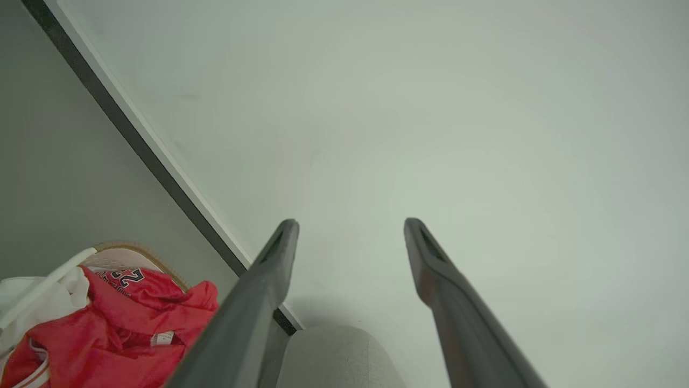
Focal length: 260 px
**Question:** distance camera pixel [133, 225]
(Unit: cm) Tell me briefly.
**Answer:** The depth at pixel [133, 225] is 53.2 cm.

**Question:** distance camera pixel [166, 147]
(Unit: cm) Tell me briefly.
**Answer:** The depth at pixel [166, 147] is 57.8 cm.

**Question:** distance camera pixel [136, 175]
(Unit: cm) Tell me briefly.
**Answer:** The depth at pixel [136, 175] is 56.8 cm.

**Question:** distance camera pixel [144, 303]
(Unit: cm) Tell me briefly.
**Answer:** The depth at pixel [144, 303] is 38.4 cm.

**Question:** distance camera pixel [194, 37]
(Unit: cm) Tell me briefly.
**Answer:** The depth at pixel [194, 37] is 46.4 cm.

